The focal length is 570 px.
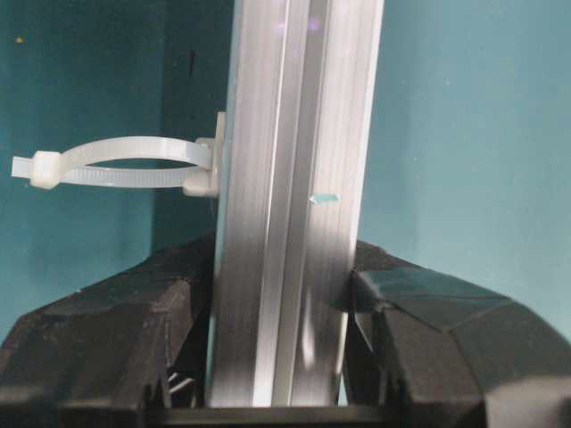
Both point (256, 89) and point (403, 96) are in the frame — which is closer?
point (256, 89)

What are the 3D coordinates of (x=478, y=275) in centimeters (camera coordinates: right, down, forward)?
(6.7, 2.1, 18.6)

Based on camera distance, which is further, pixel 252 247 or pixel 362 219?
pixel 362 219

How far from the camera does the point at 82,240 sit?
179mm

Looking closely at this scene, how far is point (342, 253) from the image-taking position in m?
0.121

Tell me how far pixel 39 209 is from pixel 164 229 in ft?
0.130

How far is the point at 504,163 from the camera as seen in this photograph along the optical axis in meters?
0.182

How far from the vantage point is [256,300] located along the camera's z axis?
0.121 meters

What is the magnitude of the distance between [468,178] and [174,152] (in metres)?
0.096

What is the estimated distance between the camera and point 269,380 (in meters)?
0.124

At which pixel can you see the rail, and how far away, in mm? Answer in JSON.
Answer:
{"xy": [294, 178], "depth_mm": 120}

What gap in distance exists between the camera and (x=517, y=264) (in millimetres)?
186

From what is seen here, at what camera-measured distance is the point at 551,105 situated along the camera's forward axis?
0.591 feet

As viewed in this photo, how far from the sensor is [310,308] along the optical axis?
122 mm

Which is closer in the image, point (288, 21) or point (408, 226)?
point (288, 21)

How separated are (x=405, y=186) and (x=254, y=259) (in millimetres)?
79

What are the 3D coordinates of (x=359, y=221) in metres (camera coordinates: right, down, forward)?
(0.027, 0.004, 0.183)

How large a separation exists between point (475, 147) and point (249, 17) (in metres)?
0.097
